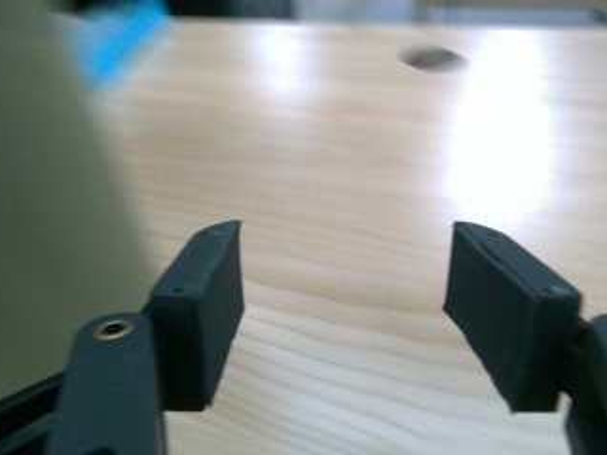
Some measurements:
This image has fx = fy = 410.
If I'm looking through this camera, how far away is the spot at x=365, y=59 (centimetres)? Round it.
38 centimetres
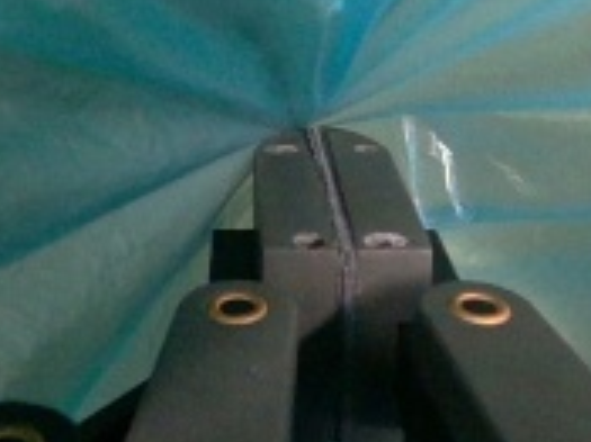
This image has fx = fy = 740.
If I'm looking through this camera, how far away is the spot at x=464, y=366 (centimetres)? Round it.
7 centimetres
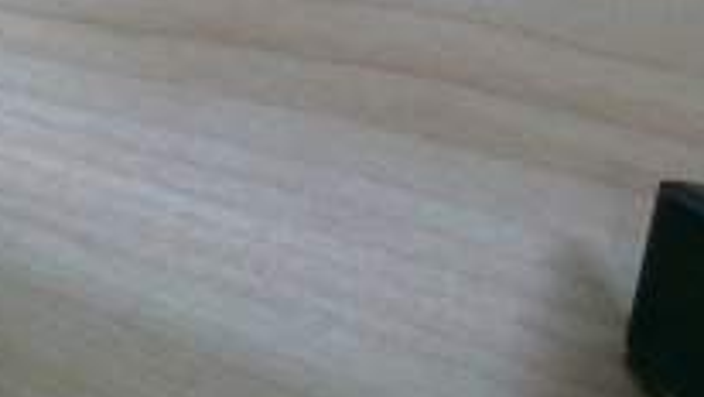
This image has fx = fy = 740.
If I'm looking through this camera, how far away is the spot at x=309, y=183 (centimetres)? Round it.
11 centimetres
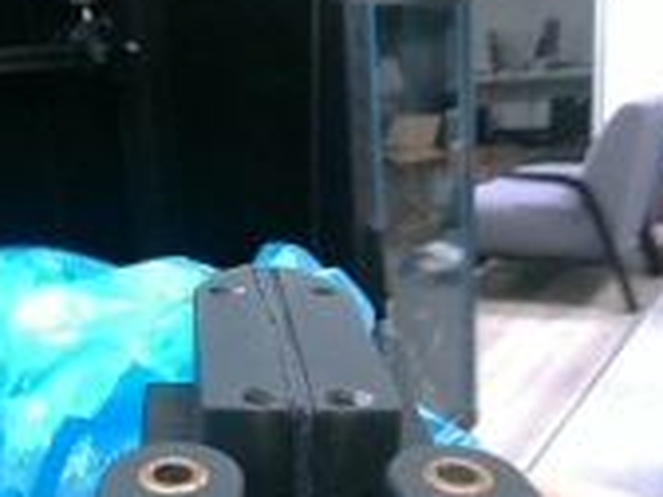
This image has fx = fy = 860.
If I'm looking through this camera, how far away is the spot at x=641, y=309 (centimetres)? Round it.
332 centimetres
